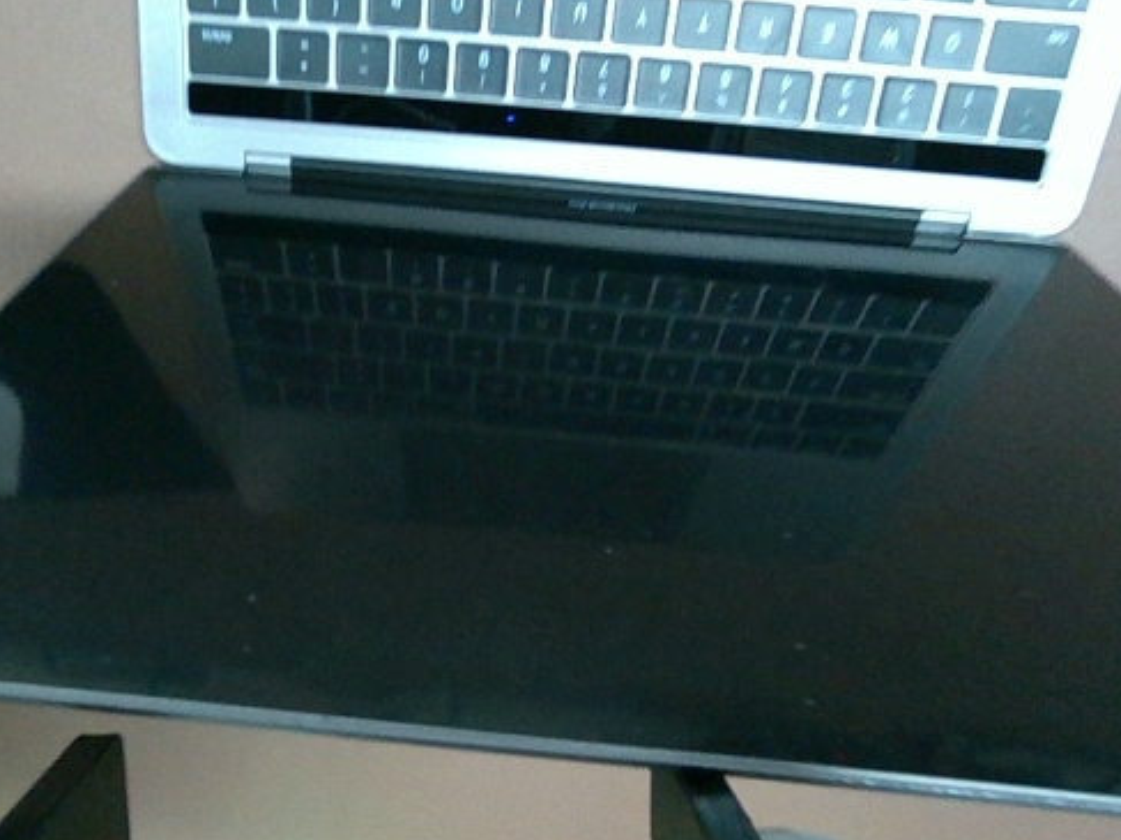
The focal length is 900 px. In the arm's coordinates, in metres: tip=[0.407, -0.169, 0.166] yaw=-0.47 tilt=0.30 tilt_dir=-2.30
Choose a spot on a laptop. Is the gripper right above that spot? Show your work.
Laptop: at (792, 44)
Spot straight below the gripper: (455, 413)
Error right in the picture ~ 0.105 m
Error up in the picture ~ 0.121 m
Picture right, in the arm's axes = (cos(yaw), sin(yaw)) = (cos(-0.47), sin(-0.47)) = (0.892, -0.453)
Picture up, in the arm's axes = (-sin(yaw), cos(yaw)) = (0.453, 0.892)
Move = error right * picture right + error up * picture up = 0.105 * (0.892, -0.453) + 0.121 * (0.453, 0.892) = (0.148, 0.060) m
New position = tip + move = (0.407, -0.169) + (0.148, 0.060) = (0.555, -0.109) m
Length of the move = sqrt(0.148**2 + 0.060**2) = 0.160 m
Lined up (within 0.02 m)? 0.160 >= 0.02, so no
